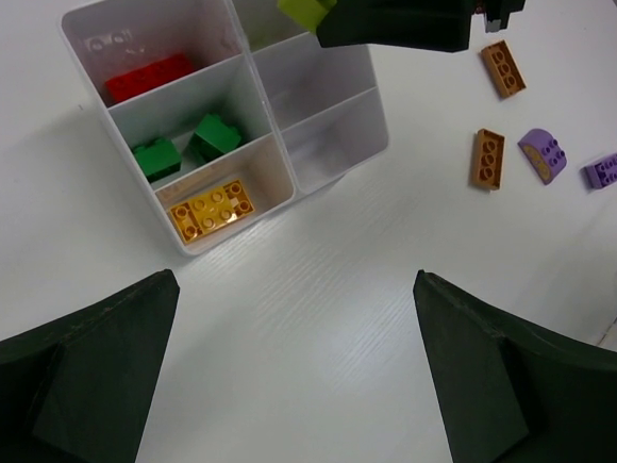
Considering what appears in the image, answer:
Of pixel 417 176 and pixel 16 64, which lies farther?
pixel 417 176

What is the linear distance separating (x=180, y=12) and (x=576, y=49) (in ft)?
1.727

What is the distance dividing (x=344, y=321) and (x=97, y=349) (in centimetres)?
31.2

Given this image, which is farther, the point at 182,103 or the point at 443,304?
the point at 182,103

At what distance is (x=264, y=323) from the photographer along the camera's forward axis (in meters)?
0.368

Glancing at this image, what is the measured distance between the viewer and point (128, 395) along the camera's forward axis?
4.42 inches

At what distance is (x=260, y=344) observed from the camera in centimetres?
36.4

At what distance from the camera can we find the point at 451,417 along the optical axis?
112 mm

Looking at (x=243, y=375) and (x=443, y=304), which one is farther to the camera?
(x=243, y=375)

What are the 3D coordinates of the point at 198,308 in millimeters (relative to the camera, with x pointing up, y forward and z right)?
(-64, 351, -92)

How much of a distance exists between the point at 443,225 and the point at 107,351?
0.392 metres

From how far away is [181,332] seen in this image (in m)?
0.344

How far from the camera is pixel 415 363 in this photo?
412mm

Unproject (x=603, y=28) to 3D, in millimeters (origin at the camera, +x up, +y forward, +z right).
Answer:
(282, 567, 410)

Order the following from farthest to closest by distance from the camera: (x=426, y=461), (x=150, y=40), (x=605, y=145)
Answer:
1. (x=605, y=145)
2. (x=426, y=461)
3. (x=150, y=40)

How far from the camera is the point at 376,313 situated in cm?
40.4

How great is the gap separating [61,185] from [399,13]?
0.917 ft

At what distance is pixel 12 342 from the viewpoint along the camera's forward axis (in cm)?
8.7

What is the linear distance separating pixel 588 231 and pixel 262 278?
418mm

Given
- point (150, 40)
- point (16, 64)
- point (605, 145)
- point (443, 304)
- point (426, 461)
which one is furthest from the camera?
point (605, 145)

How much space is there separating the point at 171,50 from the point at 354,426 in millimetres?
356

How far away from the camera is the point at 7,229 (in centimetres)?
31.3

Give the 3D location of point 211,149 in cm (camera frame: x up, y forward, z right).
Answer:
(6.4, 32.5, -7.6)
